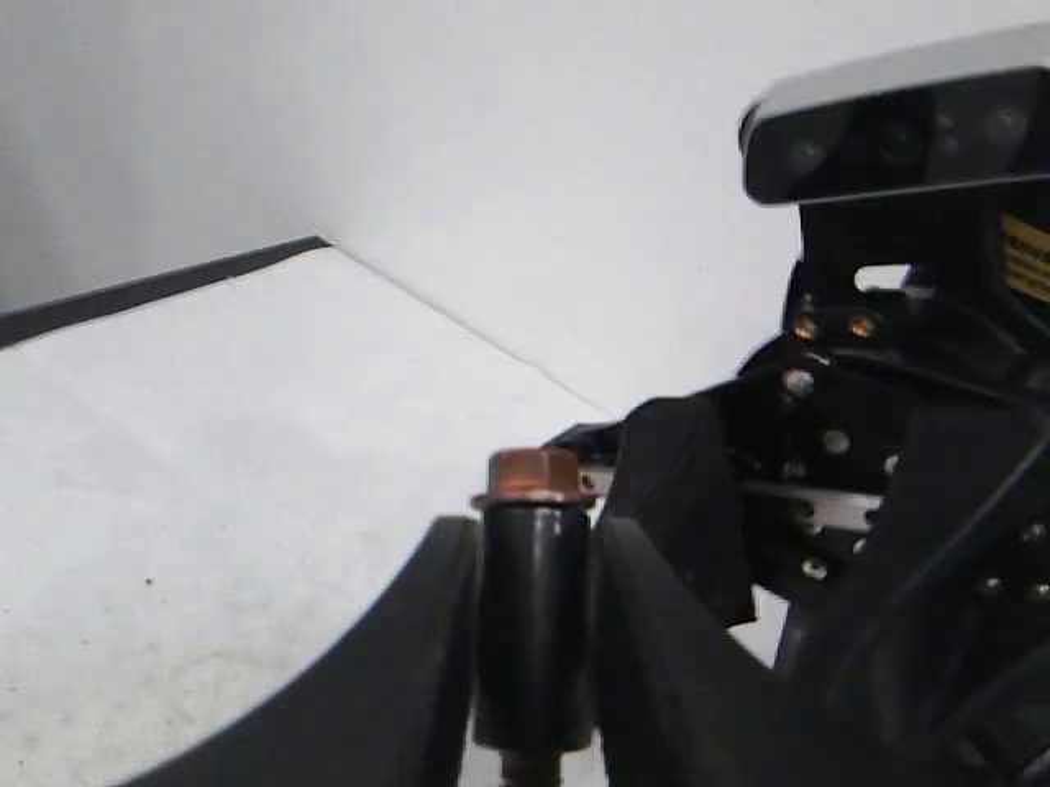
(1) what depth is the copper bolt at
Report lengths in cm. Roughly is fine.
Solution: I'd estimate 12 centimetres.
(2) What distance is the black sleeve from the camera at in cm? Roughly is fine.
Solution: 11 centimetres.
